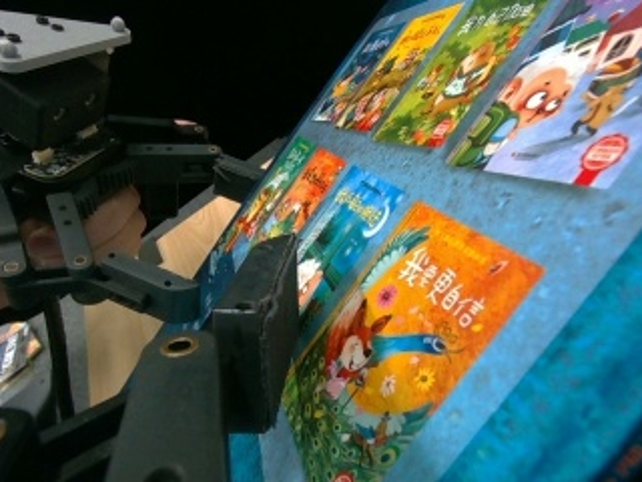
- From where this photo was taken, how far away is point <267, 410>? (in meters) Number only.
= 0.081
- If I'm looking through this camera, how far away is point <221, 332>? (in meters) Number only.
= 0.077
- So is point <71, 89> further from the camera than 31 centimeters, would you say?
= no
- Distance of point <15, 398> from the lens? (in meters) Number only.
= 1.392
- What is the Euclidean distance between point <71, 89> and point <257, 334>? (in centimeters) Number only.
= 19.3
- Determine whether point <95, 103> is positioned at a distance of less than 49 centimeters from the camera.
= yes
